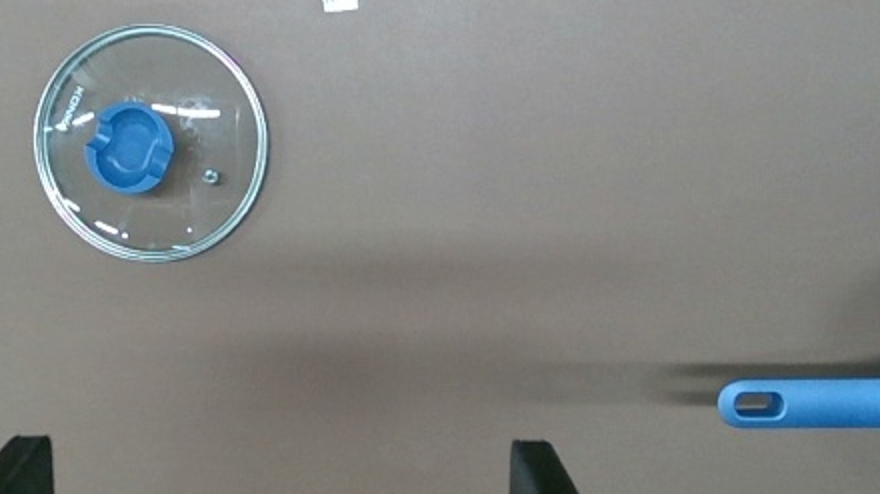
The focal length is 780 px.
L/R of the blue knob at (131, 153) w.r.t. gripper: left
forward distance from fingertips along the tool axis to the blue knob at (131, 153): 362 mm
